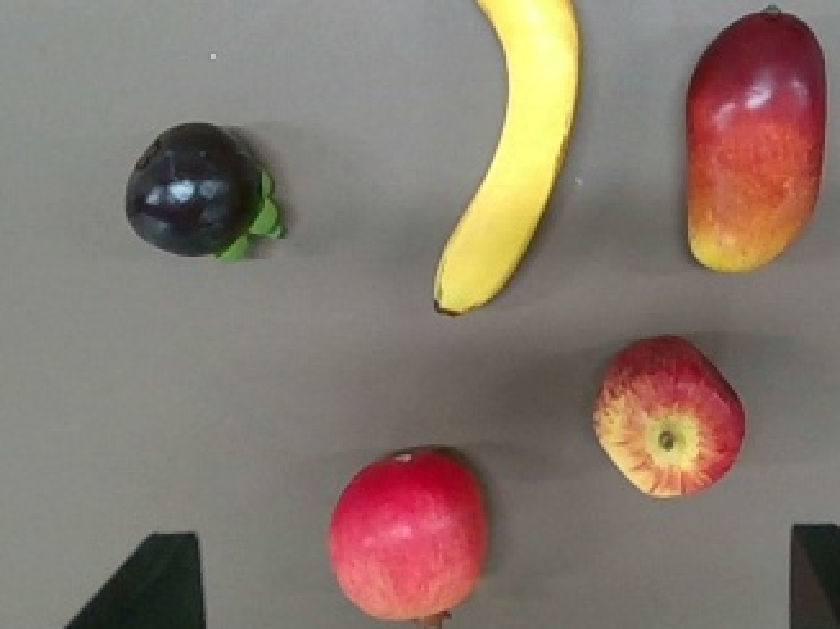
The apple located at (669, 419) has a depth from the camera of 45.1 cm.
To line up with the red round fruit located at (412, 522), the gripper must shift left.
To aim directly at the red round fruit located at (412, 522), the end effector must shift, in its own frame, down.
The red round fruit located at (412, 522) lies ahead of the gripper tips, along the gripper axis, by 29.0 cm.
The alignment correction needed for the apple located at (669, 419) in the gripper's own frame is 5.7 cm right and 7.3 cm down.
